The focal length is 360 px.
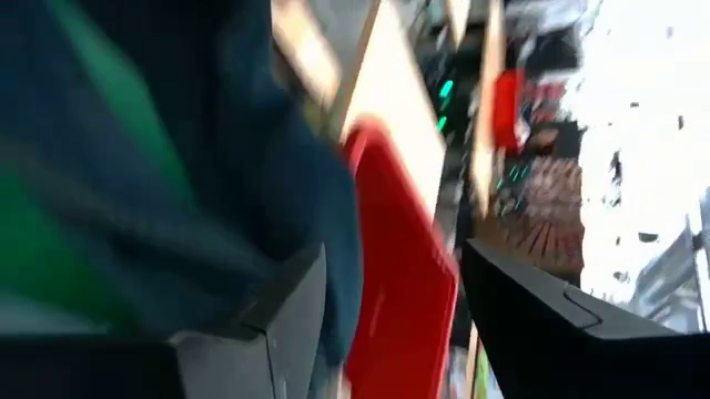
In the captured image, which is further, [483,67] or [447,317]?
[483,67]

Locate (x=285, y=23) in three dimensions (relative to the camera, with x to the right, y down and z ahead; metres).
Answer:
(-0.114, -0.281, 0.571)

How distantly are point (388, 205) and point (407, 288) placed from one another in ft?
0.853

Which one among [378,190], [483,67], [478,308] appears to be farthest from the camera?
[483,67]

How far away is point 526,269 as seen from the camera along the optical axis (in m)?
0.083

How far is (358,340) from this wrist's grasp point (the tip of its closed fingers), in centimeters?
62.8

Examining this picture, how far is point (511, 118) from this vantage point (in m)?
2.652

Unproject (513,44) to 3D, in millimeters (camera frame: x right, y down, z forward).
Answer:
(1470, -1467, 3382)

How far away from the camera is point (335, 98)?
0.719m

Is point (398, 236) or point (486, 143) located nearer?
point (398, 236)

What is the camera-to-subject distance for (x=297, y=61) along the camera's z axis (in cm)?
60.0

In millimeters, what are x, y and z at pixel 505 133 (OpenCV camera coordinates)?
(1115, -503, 2710)

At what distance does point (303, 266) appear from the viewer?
8.6 centimetres

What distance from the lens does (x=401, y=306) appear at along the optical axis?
69.2 centimetres

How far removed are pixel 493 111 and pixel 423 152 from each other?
6.124 feet

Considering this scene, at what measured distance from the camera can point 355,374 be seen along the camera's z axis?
0.647m

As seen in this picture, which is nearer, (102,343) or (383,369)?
(102,343)

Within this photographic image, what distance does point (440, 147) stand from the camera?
1352 mm

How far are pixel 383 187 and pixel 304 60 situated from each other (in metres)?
0.290

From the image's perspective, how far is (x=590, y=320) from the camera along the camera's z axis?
0.061 m

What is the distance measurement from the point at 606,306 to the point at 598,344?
0.047 ft

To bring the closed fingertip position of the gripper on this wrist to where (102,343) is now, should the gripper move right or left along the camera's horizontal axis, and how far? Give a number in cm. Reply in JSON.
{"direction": "left", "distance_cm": 3.5}

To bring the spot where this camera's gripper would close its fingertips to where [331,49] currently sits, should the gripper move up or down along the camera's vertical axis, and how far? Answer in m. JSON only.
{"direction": "up", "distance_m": 0.312}

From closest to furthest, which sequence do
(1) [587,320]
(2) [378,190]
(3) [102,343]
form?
(3) [102,343] < (1) [587,320] < (2) [378,190]

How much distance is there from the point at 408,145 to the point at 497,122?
1.945 m

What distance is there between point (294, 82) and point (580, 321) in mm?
591

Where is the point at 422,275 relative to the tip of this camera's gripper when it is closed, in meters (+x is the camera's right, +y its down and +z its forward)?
(0.114, 0.126, 0.586)
